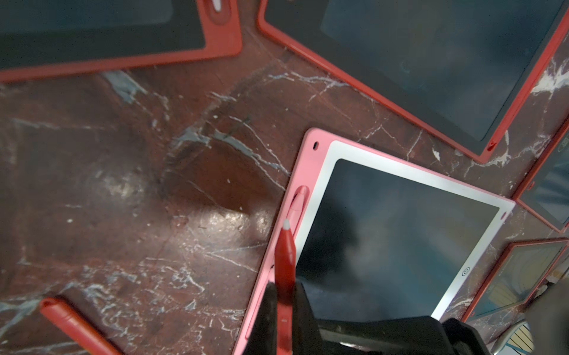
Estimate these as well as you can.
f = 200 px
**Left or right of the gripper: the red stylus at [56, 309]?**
Left.

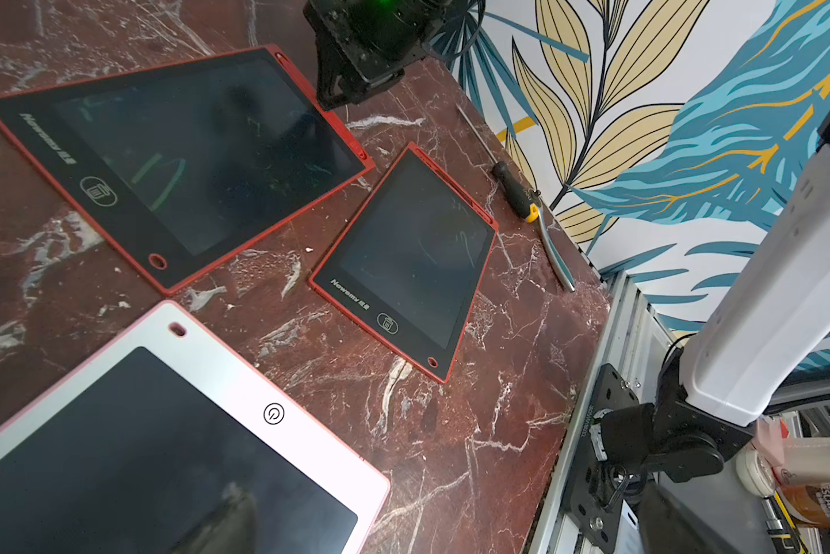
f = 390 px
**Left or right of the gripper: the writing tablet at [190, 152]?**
Left.

